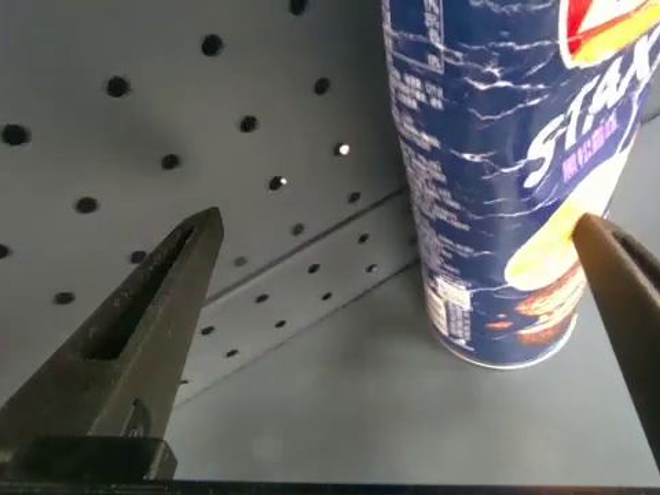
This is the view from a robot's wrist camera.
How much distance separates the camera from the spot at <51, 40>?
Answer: 10 centimetres from the camera.
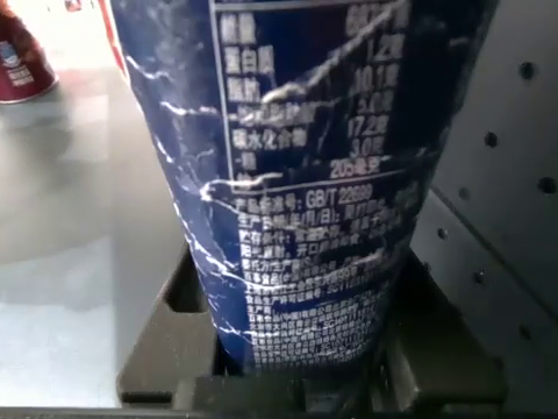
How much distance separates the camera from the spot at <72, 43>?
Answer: 44 centimetres from the camera.
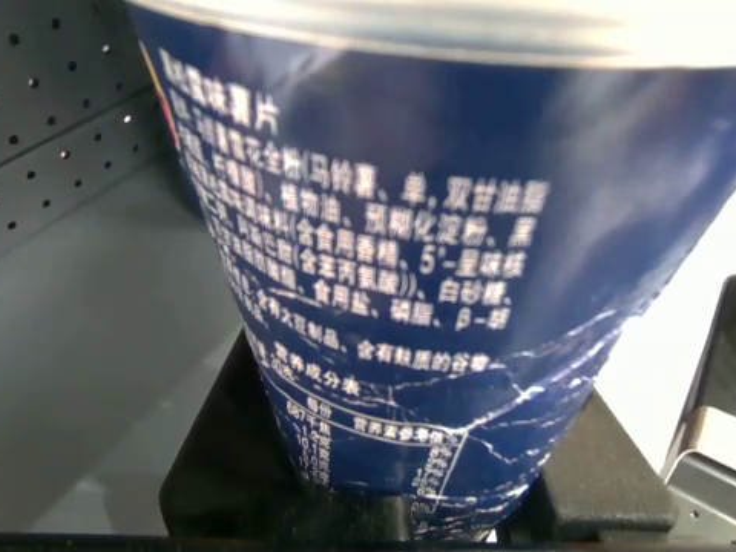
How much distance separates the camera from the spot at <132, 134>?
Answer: 35 centimetres from the camera.
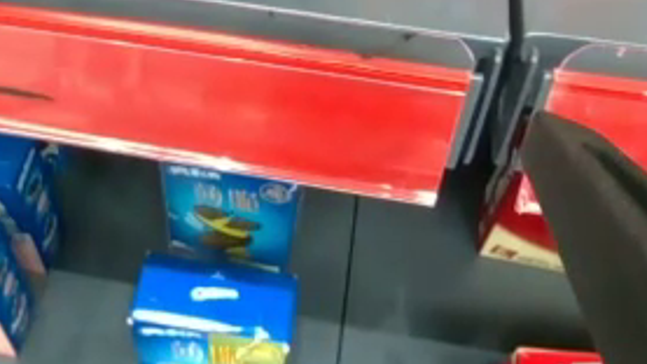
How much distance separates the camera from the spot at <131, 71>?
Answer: 21 centimetres from the camera.
